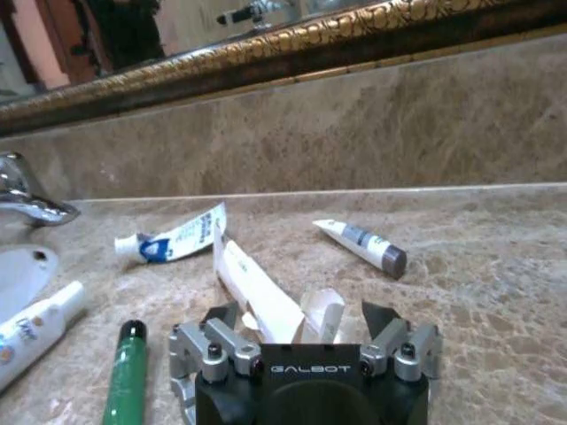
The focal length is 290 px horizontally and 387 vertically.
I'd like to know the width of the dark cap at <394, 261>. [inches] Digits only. 0.9
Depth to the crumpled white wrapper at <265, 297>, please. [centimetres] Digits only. 24.5
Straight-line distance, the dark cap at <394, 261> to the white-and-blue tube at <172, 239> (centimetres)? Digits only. 29.1
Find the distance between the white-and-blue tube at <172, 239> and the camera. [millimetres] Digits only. 399
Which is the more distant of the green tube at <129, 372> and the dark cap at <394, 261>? dark cap
